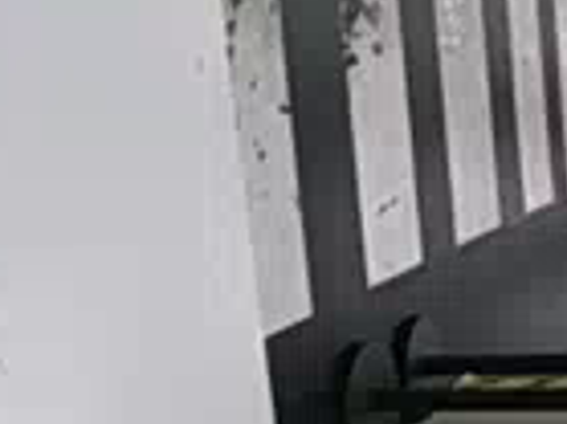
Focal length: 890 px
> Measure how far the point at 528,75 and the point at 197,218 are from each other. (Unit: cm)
379.0 centimeters
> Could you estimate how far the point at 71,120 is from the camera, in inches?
19.5 inches
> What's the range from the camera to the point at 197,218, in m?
0.583 meters
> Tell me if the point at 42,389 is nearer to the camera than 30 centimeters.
no
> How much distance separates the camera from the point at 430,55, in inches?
118.6 inches
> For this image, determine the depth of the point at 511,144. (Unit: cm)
382.3 centimeters
